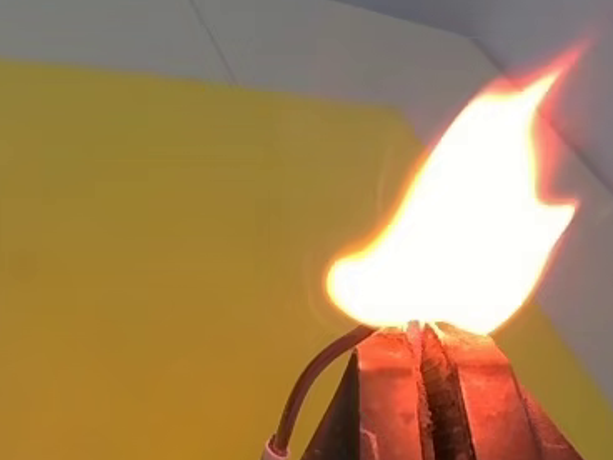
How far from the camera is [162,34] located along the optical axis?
0.499 m

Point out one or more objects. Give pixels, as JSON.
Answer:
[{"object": "large flame", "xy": [470, 229]}]

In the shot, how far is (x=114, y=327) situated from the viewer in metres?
0.263

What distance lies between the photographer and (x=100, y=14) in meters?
0.482

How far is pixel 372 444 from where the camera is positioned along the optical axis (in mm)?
65

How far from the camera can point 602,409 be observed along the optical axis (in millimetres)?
349

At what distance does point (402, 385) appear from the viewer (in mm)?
75

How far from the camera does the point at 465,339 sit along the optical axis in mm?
88

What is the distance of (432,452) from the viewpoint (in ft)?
0.222
